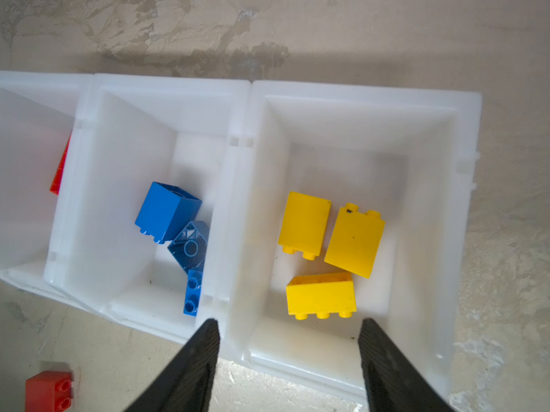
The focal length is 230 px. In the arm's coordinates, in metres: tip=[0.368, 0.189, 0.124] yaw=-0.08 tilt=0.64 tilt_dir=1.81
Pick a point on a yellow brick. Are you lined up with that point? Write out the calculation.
Yellow brick: pixel (321, 295)
Spot straight below the gripper: (310, 292)
Error right in the image ≈ 0.007 m
Error up in the image ≈ -0.001 m
Image right, in the arm's axes = (cos(yaw), sin(yaw)) = (cos(-0.08), sin(-0.08)) = (0.997, -0.080)
Image up, in the arm's axes = (-sin(yaw), cos(yaw)) = (0.080, 0.997)
Move = error right × image right + error up × image up = 0.007 × (0.997, -0.080) + (-0.001) × (0.080, 0.997) = (0.007, -0.002) m
New position = tip + move = (0.368, 0.189) + (0.007, -0.002) = (0.375, 0.187) m
Distance to move = √(0.007² + (-0.002)²) = 0.007 m
Lined up (within 0.02 m)? 0.007 < 0.02, so yes
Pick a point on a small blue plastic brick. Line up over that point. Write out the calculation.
Small blue plastic brick: pixel (170, 206)
Spot straight below the gripper: (310, 292)
Error right in the image ≈ -0.117 m
Error up in the image ≈ 0.061 m
Image right, in the arm's axes = (cos(yaw), sin(yaw)) = (cos(-0.08), sin(-0.08)) = (0.997, -0.080)
Image up, in the arm's axes = (-sin(yaw), cos(yaw)) = (0.080, 0.997)
Move = error right × image right + error up × image up = -0.117 × (0.997, -0.080) + 0.061 × (0.080, 0.997) = (-0.112, 0.070) m
New position = tip + move = (0.368, 0.189) + (-0.112, 0.070) = (0.256, 0.259) m
Distance to move = √((-0.112)² + 0.070²) = 0.132 m
Lined up before the move (within 0.02 m)? 0.132 ≥ 0.02, so no
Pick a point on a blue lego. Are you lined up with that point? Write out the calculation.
Blue lego: pixel (195, 273)
Spot straight below the gripper: (310, 292)
Error right in the image ≈ -0.088 m
Error up in the image ≈ 0.011 m
Image right, in the arm's axes = (cos(yaw), sin(yaw)) = (cos(-0.08), sin(-0.08)) = (0.997, -0.080)
Image up, in the arm's axes = (-sin(yaw), cos(yaw)) = (0.080, 0.997)
Move = error right × image right + error up × image up = -0.088 × (0.997, -0.080) + 0.011 × (0.080, 0.997) = (-0.087, 0.018) m
New position = tip + move = (0.368, 0.189) + (-0.087, 0.018) = (0.281, 0.207) m
Distance to move = √((-0.087)² + 0.018²) = 0.089 m
Lined up (within 0.02 m)? 0.089 ≥ 0.02, so no
